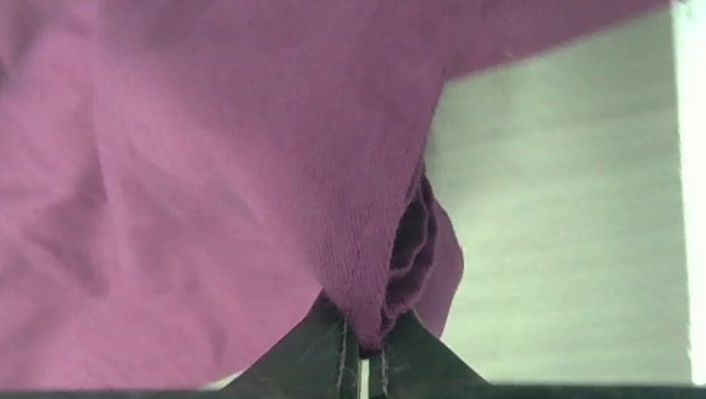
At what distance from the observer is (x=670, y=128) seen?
294 mm

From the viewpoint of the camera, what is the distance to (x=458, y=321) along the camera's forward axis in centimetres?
36.4

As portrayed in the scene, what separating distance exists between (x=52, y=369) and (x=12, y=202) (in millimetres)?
121

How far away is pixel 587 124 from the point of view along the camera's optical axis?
0.302 metres

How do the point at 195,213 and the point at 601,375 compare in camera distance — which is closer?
the point at 195,213

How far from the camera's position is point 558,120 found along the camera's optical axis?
0.304 meters

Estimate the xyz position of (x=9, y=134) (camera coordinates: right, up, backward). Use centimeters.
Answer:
(-19.7, 3.7, -36.6)

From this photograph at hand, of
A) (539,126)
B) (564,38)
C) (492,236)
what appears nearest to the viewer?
(564,38)

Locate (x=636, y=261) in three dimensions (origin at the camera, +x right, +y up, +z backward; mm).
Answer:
(151, -33, -325)

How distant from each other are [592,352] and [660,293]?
52mm

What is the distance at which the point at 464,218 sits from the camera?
336 millimetres

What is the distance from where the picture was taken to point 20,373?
1.385ft

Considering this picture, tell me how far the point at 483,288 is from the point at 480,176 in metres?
0.068

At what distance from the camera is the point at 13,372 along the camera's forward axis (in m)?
0.422

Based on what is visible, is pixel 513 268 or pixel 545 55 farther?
pixel 513 268

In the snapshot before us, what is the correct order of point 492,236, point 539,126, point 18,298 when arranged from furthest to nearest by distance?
point 18,298 → point 492,236 → point 539,126

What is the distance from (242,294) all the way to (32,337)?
6.34 inches

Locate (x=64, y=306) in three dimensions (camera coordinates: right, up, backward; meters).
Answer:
(-0.180, -0.067, -0.395)

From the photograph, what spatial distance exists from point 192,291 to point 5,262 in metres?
0.124

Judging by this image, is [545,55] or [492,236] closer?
[545,55]

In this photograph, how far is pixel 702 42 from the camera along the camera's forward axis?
275mm

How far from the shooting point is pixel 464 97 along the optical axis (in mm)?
310

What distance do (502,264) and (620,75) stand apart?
0.383 ft
